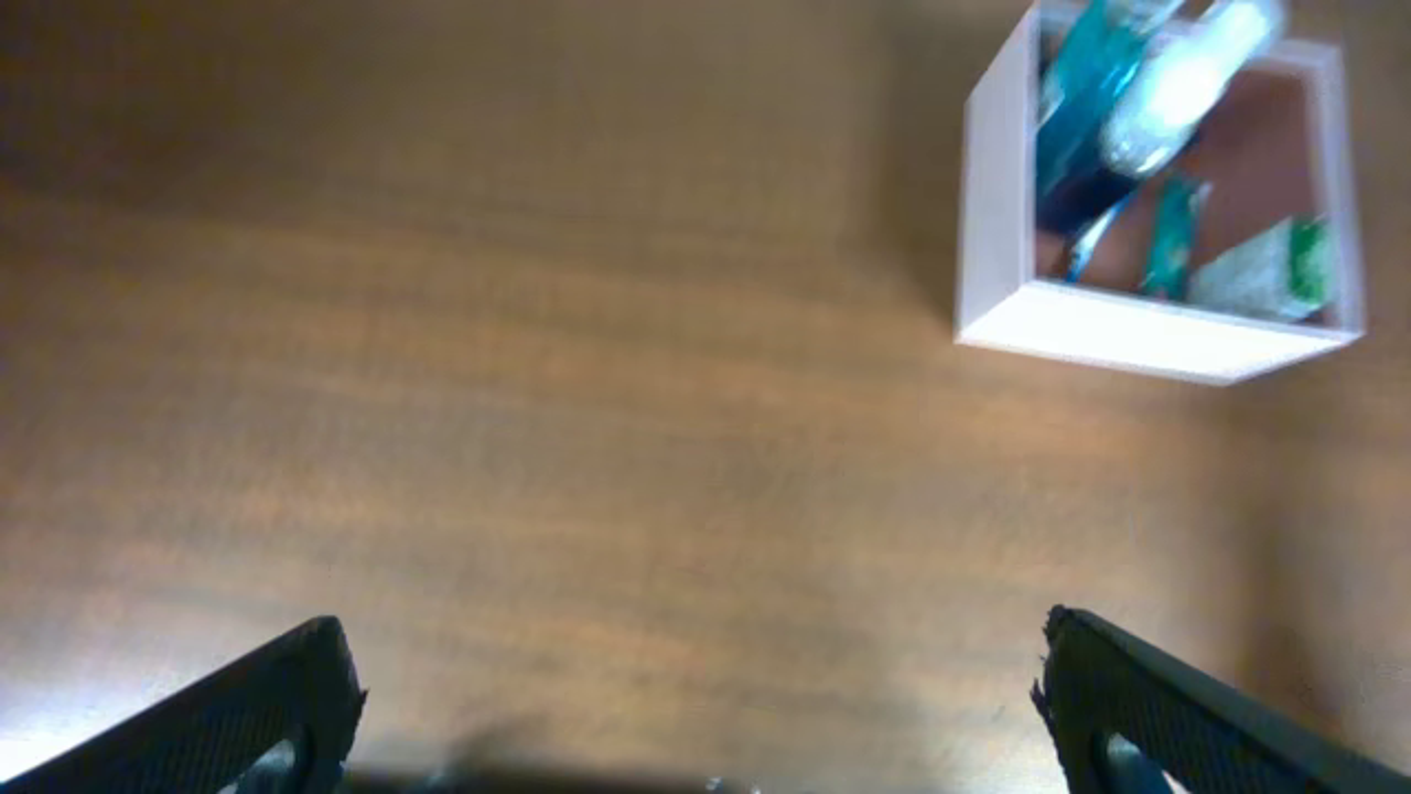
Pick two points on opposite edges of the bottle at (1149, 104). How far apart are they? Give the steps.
Physical size ≈ 4.4 cm
Endpoints: (1128, 86), (1189, 138)
Apparent size = √((1189 − 1128)² + (138 − 86)²) = 80 px
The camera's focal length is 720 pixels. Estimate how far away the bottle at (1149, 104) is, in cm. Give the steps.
Depth = focal length × physical size ÷ apparent size = 720 × 4.4 ÷ 80 = 39.6 cm
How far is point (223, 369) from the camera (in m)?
0.437
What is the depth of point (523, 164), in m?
0.483
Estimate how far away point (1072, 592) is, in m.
0.439
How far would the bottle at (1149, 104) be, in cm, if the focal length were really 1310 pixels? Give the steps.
Depth = focal length × physical size ÷ apparent size = 1310 × 4.4 ÷ 80 = 72.1 cm
